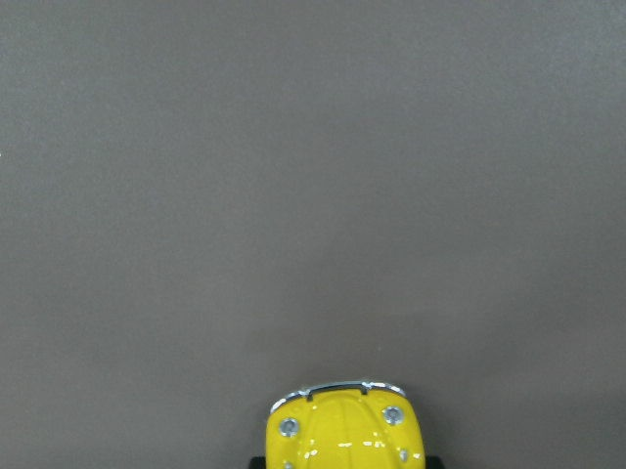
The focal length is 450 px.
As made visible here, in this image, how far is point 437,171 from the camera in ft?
0.540

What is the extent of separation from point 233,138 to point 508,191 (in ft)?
0.332

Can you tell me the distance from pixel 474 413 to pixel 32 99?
0.193 metres

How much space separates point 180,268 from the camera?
160 millimetres

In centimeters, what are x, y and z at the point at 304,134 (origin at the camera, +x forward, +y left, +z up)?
(16.2, 0.3, 3.6)

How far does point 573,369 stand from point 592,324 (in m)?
0.018

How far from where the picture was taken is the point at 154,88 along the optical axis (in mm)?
159

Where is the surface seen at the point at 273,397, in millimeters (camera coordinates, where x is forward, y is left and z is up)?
(162, 14, -57)

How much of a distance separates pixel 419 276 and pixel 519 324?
1.64 inches

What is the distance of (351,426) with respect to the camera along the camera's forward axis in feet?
0.442

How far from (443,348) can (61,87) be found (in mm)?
164

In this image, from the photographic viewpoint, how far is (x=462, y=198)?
6.50 inches

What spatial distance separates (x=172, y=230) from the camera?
0.160m

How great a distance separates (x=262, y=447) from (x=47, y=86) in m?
0.148

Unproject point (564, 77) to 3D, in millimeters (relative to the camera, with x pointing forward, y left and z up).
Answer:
(167, -93, 59)

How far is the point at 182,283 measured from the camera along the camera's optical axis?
16.0 cm

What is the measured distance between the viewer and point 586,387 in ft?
0.550

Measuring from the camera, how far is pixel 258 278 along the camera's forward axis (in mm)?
161
